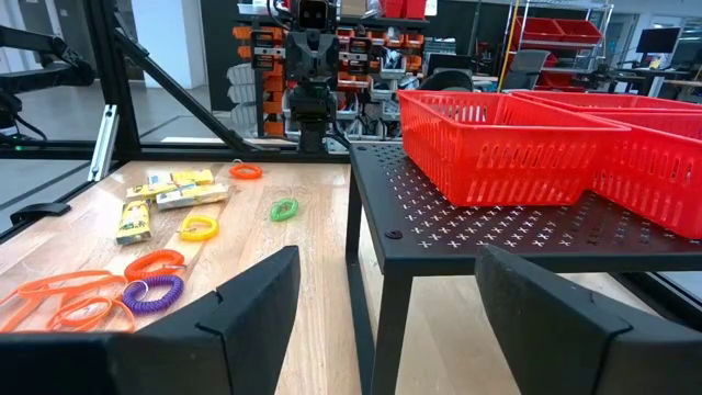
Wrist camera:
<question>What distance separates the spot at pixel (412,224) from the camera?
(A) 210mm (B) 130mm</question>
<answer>(A)</answer>
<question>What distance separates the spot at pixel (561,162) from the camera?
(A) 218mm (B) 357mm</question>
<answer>(A)</answer>
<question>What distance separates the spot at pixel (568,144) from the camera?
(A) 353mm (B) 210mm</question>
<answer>(B)</answer>
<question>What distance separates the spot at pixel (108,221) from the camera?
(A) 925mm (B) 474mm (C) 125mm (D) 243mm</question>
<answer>(B)</answer>
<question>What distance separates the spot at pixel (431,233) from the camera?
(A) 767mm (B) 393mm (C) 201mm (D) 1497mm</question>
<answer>(C)</answer>
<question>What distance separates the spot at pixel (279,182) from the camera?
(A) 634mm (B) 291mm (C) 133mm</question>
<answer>(A)</answer>
